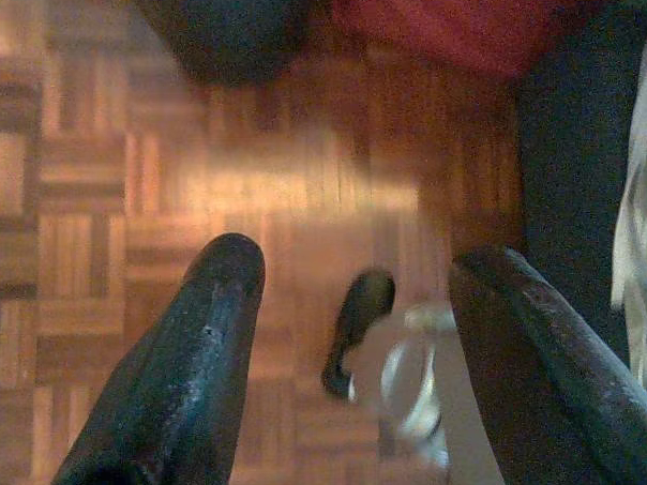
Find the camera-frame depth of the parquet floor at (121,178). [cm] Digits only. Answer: 65.3
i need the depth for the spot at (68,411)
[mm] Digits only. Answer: 626
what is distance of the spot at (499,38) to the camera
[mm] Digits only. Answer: 616
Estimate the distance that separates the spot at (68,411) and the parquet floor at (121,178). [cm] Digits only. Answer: 34.9
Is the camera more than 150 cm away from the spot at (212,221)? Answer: no
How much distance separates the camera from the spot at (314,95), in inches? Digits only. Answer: 26.7
